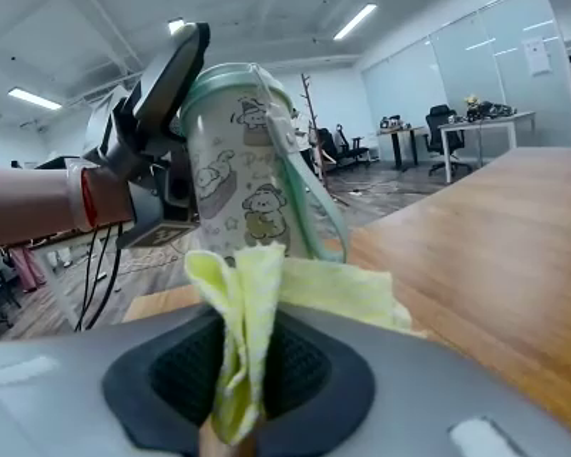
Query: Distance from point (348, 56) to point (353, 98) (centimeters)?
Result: 106.2 cm.
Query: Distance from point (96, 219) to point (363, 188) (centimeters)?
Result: 349.7 cm.
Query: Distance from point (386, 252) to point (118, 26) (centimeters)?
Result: 438.7 cm.
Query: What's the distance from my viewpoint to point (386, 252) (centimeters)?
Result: 25.7 cm.
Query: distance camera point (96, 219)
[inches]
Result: 6.4 in.
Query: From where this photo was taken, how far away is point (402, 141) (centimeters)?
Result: 437.5 cm.
